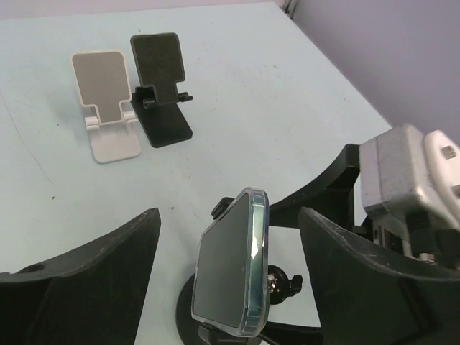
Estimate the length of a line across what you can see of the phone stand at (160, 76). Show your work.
Physical size ≈ 15.7 cm
Edges: (157, 34), (165, 145)
Size in pixels = sqrt((165 - 157)^2 + (145 - 34)^2) = 111 px
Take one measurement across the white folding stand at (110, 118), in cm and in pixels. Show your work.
Physical size ≈ 14.4 cm
Edges: (96, 52), (119, 160)
Size in pixels = sqrt((119 - 96)^2 + (160 - 52)^2) = 110 px
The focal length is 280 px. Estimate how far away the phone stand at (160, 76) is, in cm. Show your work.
Depth = focal length * physical size / size in pixels = 280 * 15.7 / 111 = 39.6 cm
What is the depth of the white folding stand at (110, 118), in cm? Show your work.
Depth = focal length * physical size / size in pixels = 280 * 14.4 / 110 = 36.7 cm
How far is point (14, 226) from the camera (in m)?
0.33
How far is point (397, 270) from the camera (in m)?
0.07
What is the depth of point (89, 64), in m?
0.34
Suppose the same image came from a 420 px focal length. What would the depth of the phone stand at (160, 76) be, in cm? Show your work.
Depth = focal length * physical size / size in pixels = 420 * 15.7 / 111 = 59.4 cm
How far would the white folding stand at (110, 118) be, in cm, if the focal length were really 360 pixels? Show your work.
Depth = focal length * physical size / size in pixels = 360 * 14.4 / 110 = 47.1 cm
